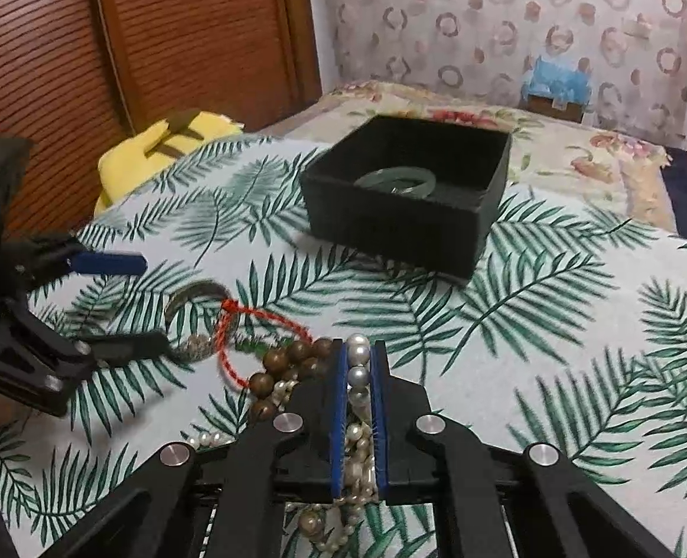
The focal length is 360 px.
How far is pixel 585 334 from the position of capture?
184mm

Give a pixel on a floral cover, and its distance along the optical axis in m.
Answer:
(567, 142), 0.961 m

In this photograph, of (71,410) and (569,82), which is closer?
(71,410)

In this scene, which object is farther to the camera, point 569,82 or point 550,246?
point 569,82

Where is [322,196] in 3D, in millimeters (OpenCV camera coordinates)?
(-14, -56, 245)

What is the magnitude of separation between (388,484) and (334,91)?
60.30 inches

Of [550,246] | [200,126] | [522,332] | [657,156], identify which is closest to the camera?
[522,332]

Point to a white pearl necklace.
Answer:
[358, 378]

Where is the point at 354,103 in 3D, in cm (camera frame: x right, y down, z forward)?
(3.7, -65.3, 124.3)

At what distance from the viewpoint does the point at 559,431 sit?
149mm

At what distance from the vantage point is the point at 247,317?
0.235m

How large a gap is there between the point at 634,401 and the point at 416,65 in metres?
2.191

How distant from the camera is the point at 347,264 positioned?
0.259 meters

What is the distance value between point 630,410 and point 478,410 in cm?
9.2

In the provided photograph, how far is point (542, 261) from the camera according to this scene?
9.12 inches

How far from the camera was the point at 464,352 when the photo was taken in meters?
0.194

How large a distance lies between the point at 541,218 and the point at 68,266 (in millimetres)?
360

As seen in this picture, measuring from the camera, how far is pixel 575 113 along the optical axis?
1.395 metres

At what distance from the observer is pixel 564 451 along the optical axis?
14.0cm

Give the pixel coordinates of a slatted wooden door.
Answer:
(65,12)

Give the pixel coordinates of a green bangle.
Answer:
[396,183]
